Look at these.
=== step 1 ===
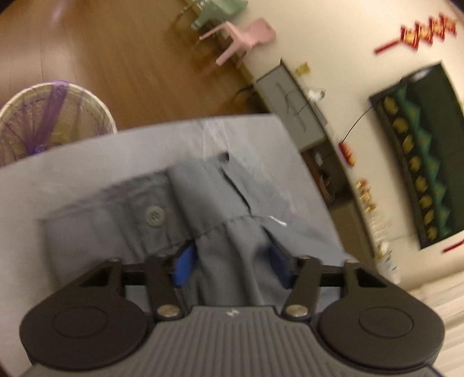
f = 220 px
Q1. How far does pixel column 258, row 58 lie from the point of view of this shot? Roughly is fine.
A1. approximately 1.6 m

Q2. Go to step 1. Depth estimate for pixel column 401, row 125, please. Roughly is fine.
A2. approximately 1.2 m

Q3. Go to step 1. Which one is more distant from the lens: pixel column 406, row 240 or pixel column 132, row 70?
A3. pixel column 406, row 240

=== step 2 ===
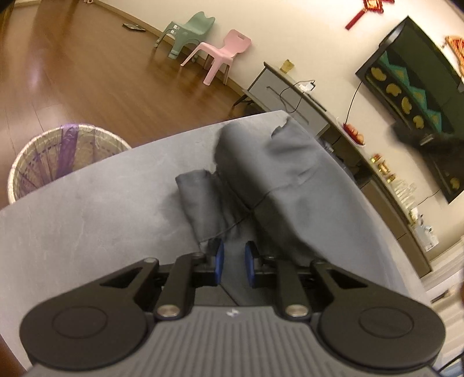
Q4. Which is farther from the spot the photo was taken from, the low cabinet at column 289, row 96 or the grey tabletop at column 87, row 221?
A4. the low cabinet

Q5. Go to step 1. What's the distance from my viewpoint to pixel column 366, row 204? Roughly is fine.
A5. approximately 1.6 m

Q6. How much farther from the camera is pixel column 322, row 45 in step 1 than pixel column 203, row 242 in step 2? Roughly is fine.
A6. 1.1 m

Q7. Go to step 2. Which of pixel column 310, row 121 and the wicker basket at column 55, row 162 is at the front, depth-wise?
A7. the wicker basket at column 55, row 162

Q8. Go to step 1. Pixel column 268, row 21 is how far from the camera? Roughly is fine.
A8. approximately 1.4 m

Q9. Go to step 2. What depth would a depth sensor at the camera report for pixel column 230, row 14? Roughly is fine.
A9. approximately 1.5 m

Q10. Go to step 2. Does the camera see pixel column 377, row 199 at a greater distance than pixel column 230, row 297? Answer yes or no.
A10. yes

